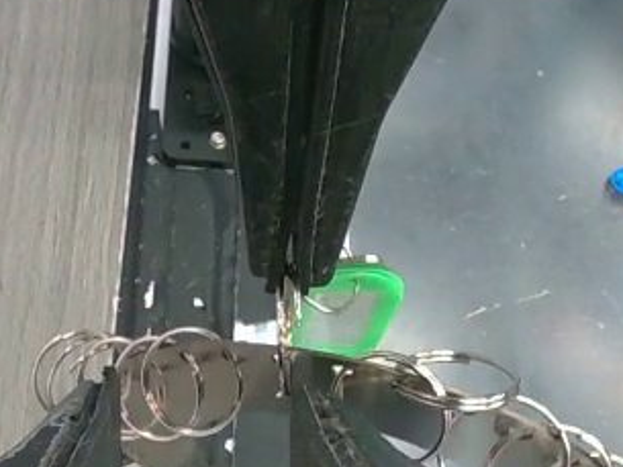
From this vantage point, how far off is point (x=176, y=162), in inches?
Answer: around 20 in
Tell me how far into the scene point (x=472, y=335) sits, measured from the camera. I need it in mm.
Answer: around 480 mm
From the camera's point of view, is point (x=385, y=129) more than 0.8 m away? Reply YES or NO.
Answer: NO
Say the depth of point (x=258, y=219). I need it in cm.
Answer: around 13 cm
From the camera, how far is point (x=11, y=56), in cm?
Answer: around 52 cm
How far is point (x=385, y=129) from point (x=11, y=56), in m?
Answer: around 0.25 m
